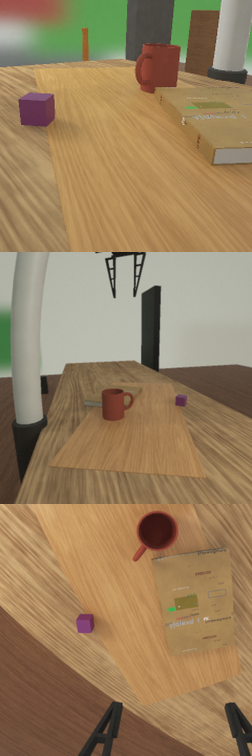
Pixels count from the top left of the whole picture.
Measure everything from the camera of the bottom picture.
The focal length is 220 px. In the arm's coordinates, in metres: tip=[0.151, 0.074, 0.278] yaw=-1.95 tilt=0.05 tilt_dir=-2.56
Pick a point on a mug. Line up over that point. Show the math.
Mug: pixel (156, 532)
Spot straight below the gripper: (158, 572)
Gap right in the picture ~ -0.006 m
Gap up in the picture ~ 0.078 m
Picture right, in the arm's axes = (cos(yaw), sin(yaw)) = (cos(-1.95), sin(-1.95)) = (-0.370, -0.929)
Picture up, in the arm's axes = (-sin(yaw), cos(yaw)) = (0.929, -0.370)
Move = gap right * picture right + gap up * picture up = -0.006 * (-0.370, -0.929) + 0.078 * (0.929, -0.370) = (0.075, -0.023) m
Goal = tip + move = (0.151, 0.074) + (0.075, -0.023) = (0.226, 0.051) m
Length of the move = sqrt(0.075**2 + (-0.023)**2) = 0.078 m
Lined up before the move (within 0.02 m)? 0.078 >= 0.02, so no
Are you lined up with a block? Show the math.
Block: pixel (85, 623)
Spot straight below the gripper: (158, 572)
Gap right in the picture ~ -0.157 m
Gap up in the picture ~ -0.105 m
Picture right, in the arm's axes = (cos(yaw), sin(yaw)) = (cos(-1.95), sin(-1.95)) = (-0.370, -0.929)
Picture up, in the arm's axes = (-sin(yaw), cos(yaw)) = (0.929, -0.370)
Move = gap right * picture right + gap up * picture up = -0.157 * (-0.370, -0.929) + (-0.105) * (0.929, -0.370) = (-0.039, 0.185) m
Goal = tip + move = (0.151, 0.074) + (-0.039, 0.185) = (0.112, 0.259) m
Length of the move = sqrt((-0.039)**2 + 0.185**2) = 0.189 m
Lined up (within 0.02 m)? 0.189 >= 0.02, so no
